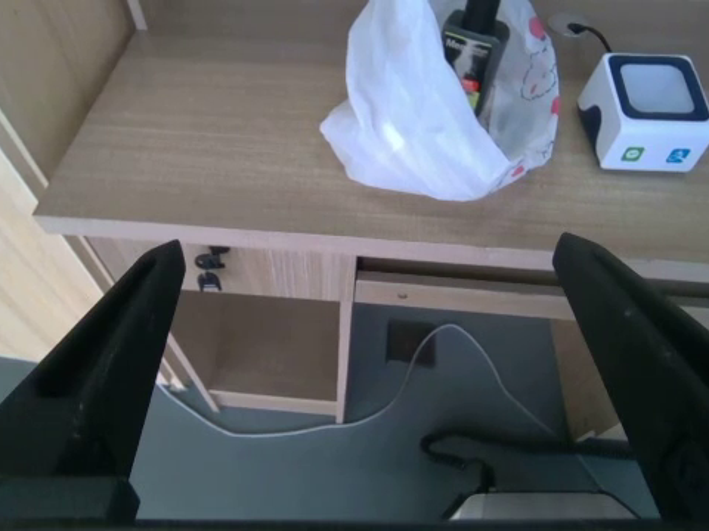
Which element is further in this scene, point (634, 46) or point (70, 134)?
point (634, 46)

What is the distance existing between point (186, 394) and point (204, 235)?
0.720m

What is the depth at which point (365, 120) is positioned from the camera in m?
0.442

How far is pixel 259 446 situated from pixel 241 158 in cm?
71.4

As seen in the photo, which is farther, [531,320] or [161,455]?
[531,320]

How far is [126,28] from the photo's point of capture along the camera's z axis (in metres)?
0.595

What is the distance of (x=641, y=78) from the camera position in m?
0.494

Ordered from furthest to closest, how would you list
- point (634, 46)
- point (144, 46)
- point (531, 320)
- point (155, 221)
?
point (531, 320)
point (634, 46)
point (144, 46)
point (155, 221)

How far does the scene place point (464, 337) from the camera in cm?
116.7

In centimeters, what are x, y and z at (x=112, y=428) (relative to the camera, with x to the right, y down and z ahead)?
(-4.5, 3.0, 8.3)

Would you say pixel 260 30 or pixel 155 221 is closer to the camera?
pixel 155 221

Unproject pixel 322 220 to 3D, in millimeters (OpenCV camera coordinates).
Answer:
(-31, -43, 449)

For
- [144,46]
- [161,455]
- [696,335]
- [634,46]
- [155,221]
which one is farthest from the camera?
[161,455]

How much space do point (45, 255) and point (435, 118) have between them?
1.736 ft

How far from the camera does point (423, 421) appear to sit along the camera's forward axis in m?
1.043

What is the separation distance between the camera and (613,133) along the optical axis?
48.1 cm

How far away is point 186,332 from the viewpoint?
77.6 centimetres

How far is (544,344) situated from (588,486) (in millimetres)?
316

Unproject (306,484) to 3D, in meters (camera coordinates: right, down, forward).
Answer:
(-0.100, 0.449, 0.956)

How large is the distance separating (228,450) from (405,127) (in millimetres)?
821

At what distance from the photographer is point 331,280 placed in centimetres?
52.2

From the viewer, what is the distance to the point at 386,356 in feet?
3.680

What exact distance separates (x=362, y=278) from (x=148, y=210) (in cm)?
23.0
